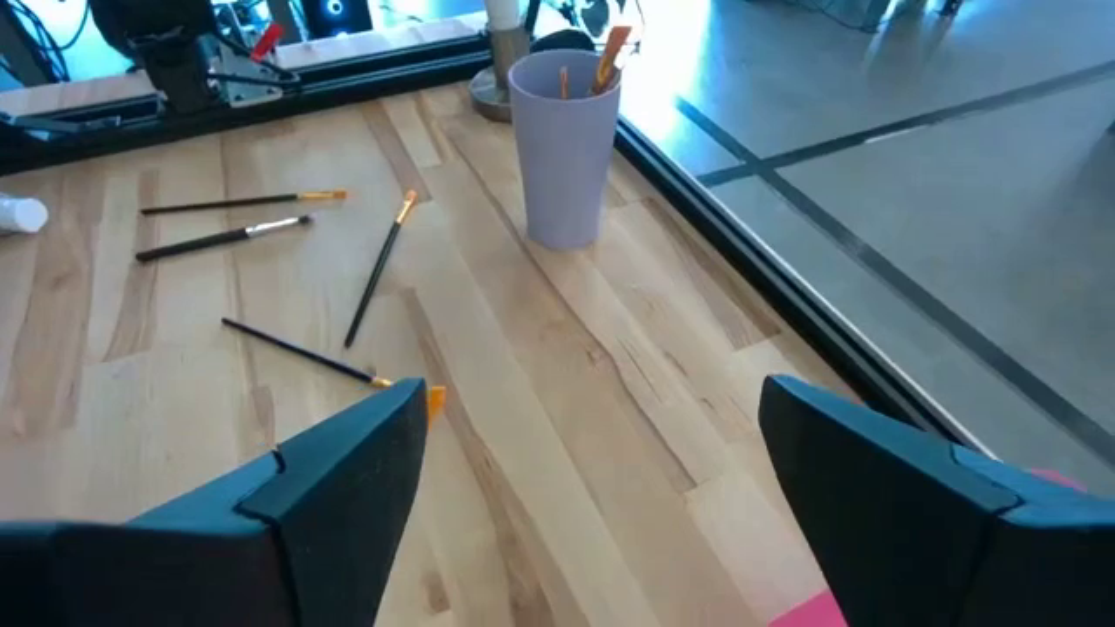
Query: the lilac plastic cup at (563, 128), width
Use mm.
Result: Roughly 64 mm
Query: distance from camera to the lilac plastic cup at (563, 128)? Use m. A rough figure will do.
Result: Roughly 0.37 m
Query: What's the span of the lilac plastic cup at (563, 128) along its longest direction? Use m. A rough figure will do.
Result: Roughly 0.14 m
